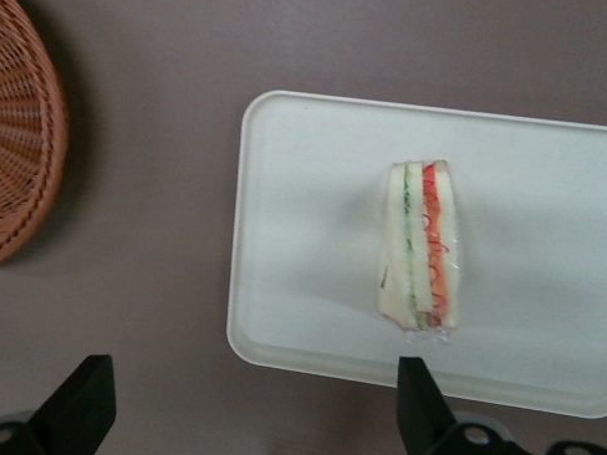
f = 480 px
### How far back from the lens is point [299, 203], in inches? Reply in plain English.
The estimated depth of point [299, 203] from the camera is 17.4 in.

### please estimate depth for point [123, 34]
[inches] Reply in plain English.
Seen from the camera, point [123, 34] lies at a depth of 16.6 in.

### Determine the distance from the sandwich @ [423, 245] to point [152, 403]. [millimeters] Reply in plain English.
In the real scene, the sandwich @ [423, 245] and point [152, 403] are separated by 344 mm, point to point.

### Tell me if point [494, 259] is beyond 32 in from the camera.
nope

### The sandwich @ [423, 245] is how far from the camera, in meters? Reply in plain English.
Measured from the camera, the sandwich @ [423, 245] is 0.376 m away.

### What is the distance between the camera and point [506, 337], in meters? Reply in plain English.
The range from the camera to point [506, 337] is 0.453 m.

